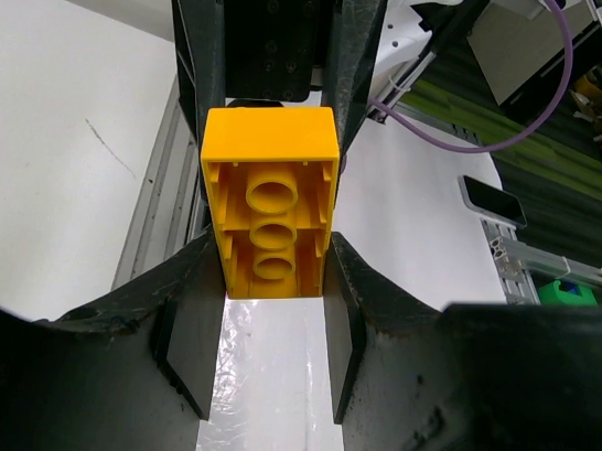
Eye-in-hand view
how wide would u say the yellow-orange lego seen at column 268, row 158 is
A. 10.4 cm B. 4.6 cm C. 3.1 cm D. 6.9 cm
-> C
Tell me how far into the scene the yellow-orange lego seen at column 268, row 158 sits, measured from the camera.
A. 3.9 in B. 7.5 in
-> A
